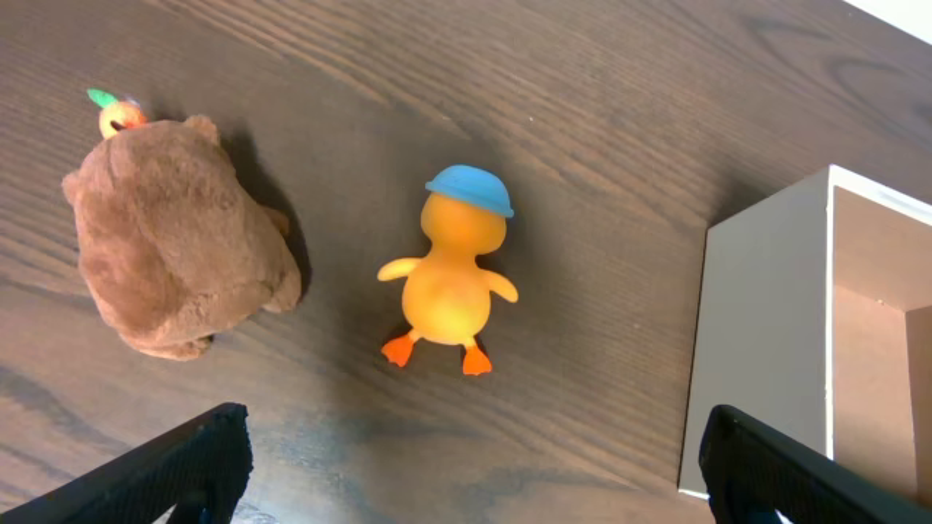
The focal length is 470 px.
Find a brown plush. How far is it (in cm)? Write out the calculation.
Pixel: (174, 239)
Edge pixels: (124, 131), (226, 328)
Size in pixels = sqrt((226 - 124)^2 + (328 - 131)^2) = 222 px
Actual size ≈ 9.5 cm
Distance from the camera = focal length * actual size / size in pixels = 470 * 9.5 / 222 = 20.1 cm
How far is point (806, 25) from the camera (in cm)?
45.8
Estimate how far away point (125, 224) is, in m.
0.18
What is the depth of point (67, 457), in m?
0.23
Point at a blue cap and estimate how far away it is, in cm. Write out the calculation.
Pixel: (471, 187)
Edge pixels: (440, 174), (508, 198)
Size in pixels = sqrt((508 - 440)^2 + (198 - 174)^2) = 72 px
Actual size ≈ 4.2 cm
Distance from the camera = focal length * actual size / size in pixels = 470 * 4.2 / 72 = 27.4 cm
